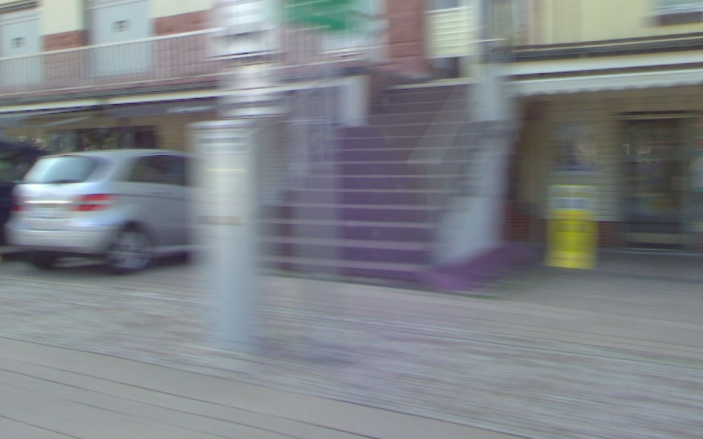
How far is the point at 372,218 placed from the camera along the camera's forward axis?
27.4ft

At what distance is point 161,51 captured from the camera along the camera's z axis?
51.6ft

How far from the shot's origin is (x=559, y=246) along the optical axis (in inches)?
464

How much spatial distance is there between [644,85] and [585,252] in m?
2.33

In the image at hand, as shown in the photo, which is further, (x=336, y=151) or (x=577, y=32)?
(x=577, y=32)

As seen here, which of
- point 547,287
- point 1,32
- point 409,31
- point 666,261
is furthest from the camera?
point 1,32

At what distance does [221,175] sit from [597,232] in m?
8.33

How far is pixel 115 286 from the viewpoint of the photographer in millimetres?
7687

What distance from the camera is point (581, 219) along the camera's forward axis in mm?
9677

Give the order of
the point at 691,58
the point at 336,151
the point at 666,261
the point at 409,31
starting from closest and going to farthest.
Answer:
the point at 691,58, the point at 336,151, the point at 666,261, the point at 409,31

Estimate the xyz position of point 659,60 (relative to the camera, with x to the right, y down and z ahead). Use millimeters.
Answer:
(3944, -1967, 8699)

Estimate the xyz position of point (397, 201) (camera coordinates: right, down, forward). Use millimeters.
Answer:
(574, -218, 8498)

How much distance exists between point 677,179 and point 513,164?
2701 millimetres

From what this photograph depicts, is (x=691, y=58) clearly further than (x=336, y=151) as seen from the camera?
No

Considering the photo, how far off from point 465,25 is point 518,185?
3040 millimetres

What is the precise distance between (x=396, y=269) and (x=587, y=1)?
665 centimetres

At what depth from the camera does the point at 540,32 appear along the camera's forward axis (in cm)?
1165

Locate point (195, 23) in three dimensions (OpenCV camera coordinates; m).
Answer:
(-3.59, -4.34, 15.25)

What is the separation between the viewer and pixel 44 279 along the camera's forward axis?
27.3 feet

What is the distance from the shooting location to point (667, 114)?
38.3ft

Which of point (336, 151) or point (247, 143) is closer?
point (336, 151)

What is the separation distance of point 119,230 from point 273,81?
4048 mm

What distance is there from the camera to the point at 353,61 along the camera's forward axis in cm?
1083
